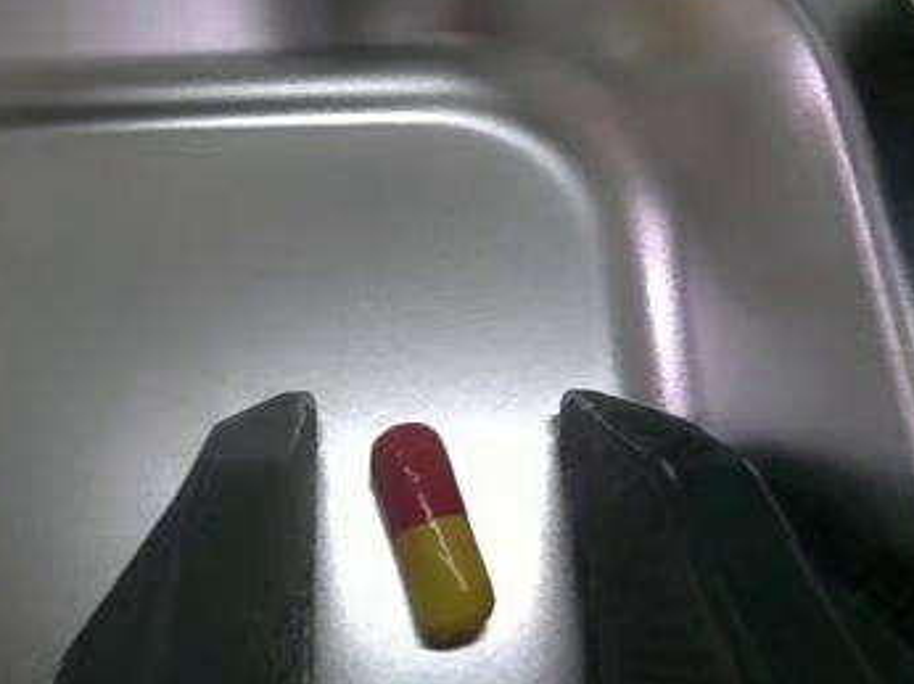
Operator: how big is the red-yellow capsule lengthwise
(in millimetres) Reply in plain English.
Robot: About 21 millimetres.
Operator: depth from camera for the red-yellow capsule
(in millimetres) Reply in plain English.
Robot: Depth: 95 millimetres.
